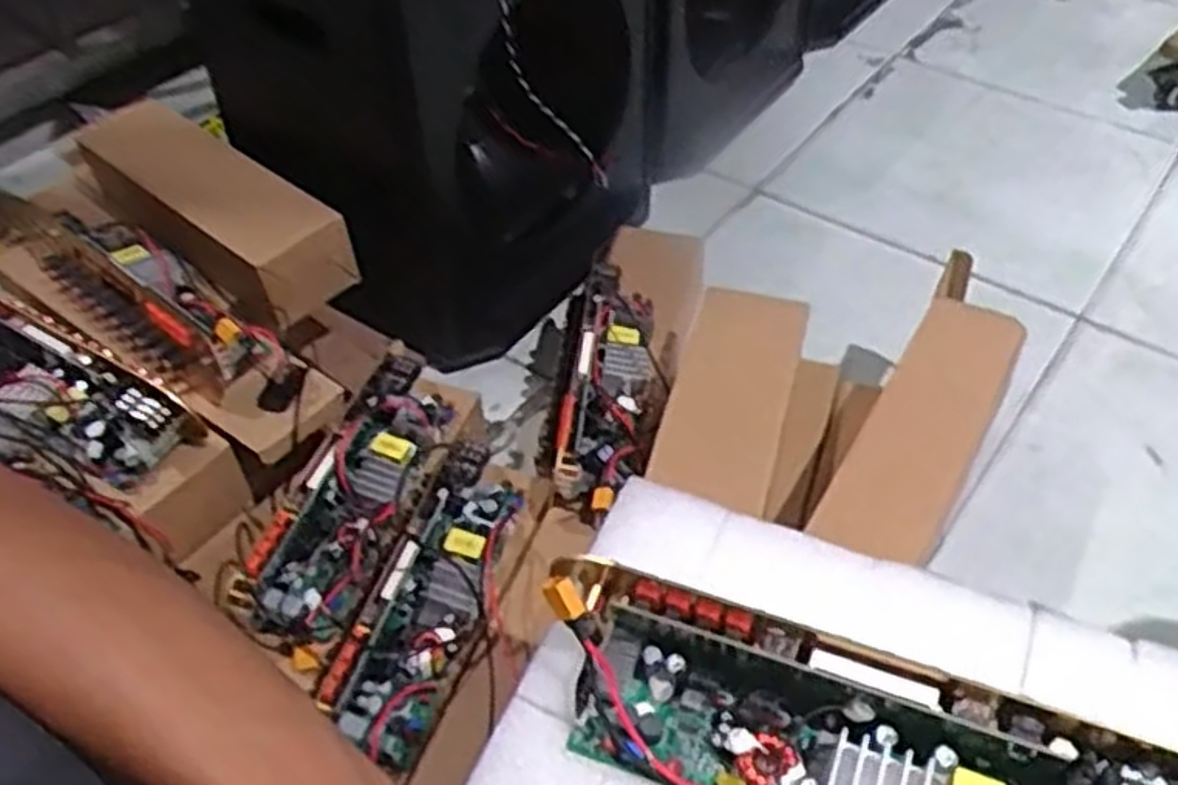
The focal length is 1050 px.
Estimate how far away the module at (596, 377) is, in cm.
91.4
